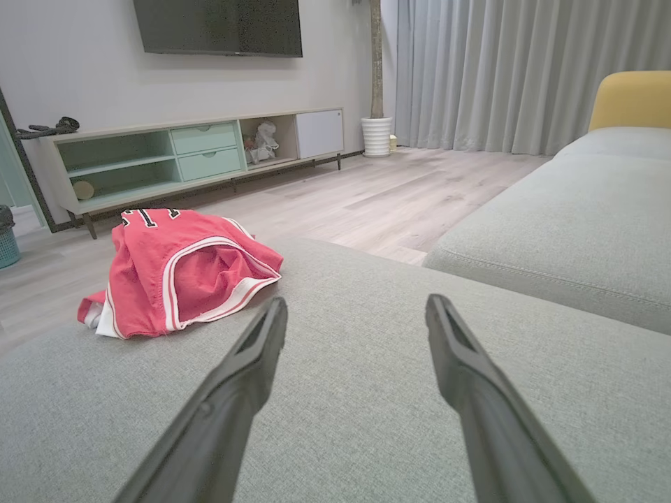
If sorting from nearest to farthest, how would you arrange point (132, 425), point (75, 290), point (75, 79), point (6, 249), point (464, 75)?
point (132, 425)
point (75, 290)
point (6, 249)
point (75, 79)
point (464, 75)

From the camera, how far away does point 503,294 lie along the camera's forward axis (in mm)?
403

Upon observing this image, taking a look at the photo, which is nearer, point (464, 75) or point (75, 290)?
point (75, 290)

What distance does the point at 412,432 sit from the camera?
0.738 feet

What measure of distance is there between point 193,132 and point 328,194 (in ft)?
2.912

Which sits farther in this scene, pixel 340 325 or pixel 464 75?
pixel 464 75

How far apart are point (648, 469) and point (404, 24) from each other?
454.9 centimetres

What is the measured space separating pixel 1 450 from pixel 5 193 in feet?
7.497

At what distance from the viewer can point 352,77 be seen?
11.482 ft

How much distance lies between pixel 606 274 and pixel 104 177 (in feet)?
7.812

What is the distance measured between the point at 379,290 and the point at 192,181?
2044mm

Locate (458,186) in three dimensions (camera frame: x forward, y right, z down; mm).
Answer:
(2378, 852, -445)

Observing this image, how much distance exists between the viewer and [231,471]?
0.067 m

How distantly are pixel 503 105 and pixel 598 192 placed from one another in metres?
3.163

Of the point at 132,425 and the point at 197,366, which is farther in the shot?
the point at 197,366

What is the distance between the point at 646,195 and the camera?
728 millimetres

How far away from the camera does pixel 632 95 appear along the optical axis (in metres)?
2.097

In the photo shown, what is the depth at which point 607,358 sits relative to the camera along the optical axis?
0.913 ft

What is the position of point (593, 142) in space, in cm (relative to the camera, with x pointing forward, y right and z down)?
(157.7, 120.9, -51.3)

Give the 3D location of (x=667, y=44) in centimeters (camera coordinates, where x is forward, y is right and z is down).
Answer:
(253.3, 257.0, -161.8)

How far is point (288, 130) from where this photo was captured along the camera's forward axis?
107.10 inches

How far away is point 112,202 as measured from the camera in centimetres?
184.1

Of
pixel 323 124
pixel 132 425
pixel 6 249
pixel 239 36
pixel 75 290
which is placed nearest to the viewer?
pixel 132 425
